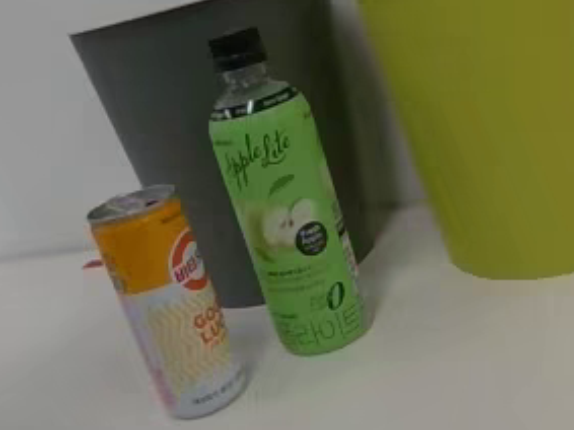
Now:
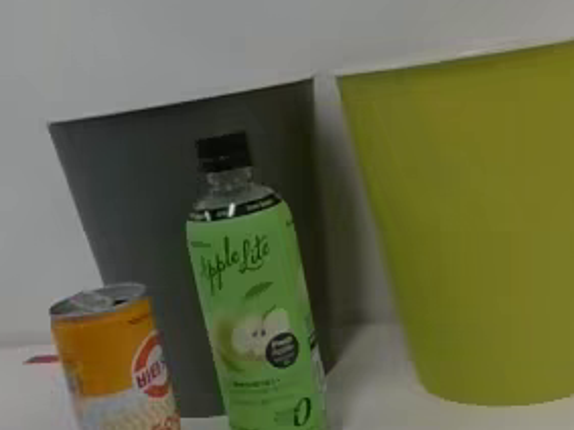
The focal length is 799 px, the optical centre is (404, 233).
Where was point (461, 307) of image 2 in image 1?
[484, 186]
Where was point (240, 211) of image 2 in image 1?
[258, 107]
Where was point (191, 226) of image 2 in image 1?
[213, 125]
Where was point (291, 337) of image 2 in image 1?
[318, 226]
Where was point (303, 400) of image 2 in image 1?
[336, 285]
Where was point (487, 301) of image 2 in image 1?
[509, 178]
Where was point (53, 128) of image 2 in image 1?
[76, 39]
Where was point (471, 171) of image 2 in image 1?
[485, 49]
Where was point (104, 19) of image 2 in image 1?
out of view
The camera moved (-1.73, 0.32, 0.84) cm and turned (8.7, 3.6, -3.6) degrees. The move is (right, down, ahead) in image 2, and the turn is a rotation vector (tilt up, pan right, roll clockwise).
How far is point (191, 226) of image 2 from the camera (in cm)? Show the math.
In image 1: (213, 125)
Lens distortion: small
With the camera's turn undone = (213, 125) rotated by (-8.7, -3.6, 3.6) degrees = (165, 233)
Disparity in x = 165 - 191 = -26 px
Pixels from centre = 165 - 404 = -239 px
Depth = (focal length * move right - pixels from centre * move ahead) / disparity = (799 * (-1.73) - (-239) * 0.84) / (-26) = (-1382.27 - (-200.76)) / (-26) = -1181.51 / (-26) = 45.4 cm
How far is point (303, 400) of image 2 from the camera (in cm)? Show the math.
In image 1: (336, 285)
Lens distortion: small
With the camera's turn undone = (336, 285) rotated by (-8.7, -3.6, 3.6) degrees = (276, 404)
Disparity in x = 276 - 303 = -27 px
Pixels from centre = 276 - 404 = -128 px
Depth = (focal length * move right - pixels from centre * move ahead) / disparity = (799 * (-1.73) - (-128) * 0.84) / (-27) = (-1382.27 - (-107.52)) / (-27) = -1274.75 / (-27) = 47.2 cm
